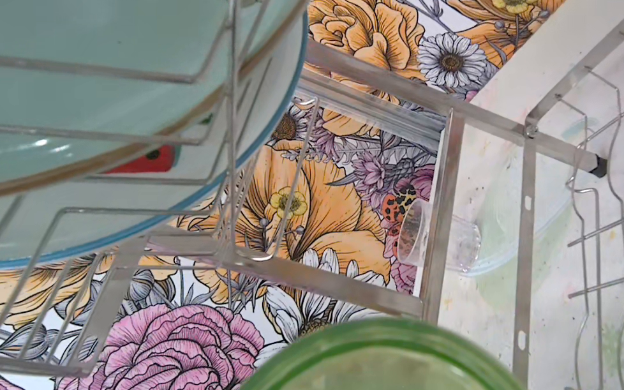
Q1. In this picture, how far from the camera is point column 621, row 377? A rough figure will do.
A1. 26 cm.

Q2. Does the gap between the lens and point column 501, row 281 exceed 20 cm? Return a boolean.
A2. True

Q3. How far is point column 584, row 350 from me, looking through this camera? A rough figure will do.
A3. 30 cm.

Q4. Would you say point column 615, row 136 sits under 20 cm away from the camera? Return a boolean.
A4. False

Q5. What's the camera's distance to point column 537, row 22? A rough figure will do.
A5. 57 cm.

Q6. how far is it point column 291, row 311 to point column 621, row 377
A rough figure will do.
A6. 56 cm.

